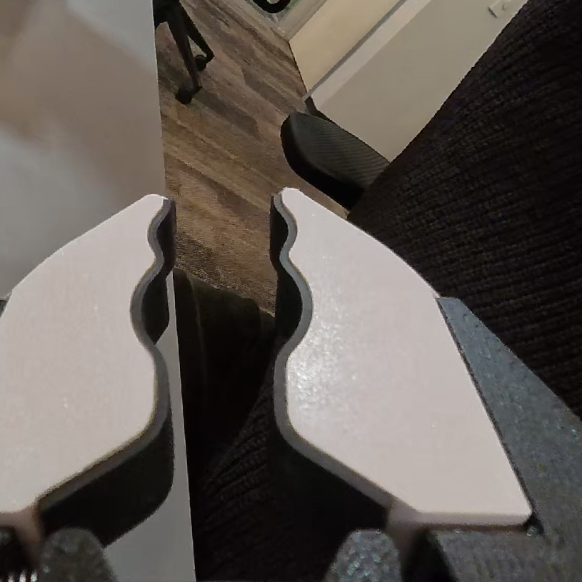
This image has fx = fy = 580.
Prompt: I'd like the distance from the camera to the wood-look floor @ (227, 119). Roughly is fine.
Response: Around 2.32 metres.

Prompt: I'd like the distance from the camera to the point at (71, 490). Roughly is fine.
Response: Around 0.07 metres.

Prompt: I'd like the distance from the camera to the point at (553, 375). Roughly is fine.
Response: Around 0.21 metres.

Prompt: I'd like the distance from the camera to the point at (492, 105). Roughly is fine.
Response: Around 0.25 metres.

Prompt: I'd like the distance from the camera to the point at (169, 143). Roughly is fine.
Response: Around 1.85 metres.

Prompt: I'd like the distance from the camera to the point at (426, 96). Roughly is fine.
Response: Around 3.21 metres.

